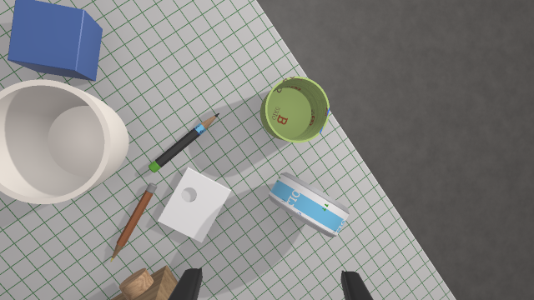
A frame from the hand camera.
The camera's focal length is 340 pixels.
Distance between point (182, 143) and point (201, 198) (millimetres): 65mm
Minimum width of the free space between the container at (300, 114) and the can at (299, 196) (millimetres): 33mm
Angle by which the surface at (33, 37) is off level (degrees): 0 degrees
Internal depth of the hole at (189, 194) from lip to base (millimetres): 5mm
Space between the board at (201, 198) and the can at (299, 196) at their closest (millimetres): 45mm
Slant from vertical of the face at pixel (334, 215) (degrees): 70 degrees
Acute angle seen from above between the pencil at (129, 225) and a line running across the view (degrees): 61 degrees
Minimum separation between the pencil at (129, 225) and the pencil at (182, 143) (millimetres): 12mm
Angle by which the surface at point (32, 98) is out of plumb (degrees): 2 degrees
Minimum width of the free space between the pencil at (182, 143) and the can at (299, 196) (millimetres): 97mm
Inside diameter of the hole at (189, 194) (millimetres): 17mm
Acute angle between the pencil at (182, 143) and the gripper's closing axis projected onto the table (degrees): 41 degrees
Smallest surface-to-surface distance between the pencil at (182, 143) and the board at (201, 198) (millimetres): 18mm
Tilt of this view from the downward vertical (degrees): 10 degrees
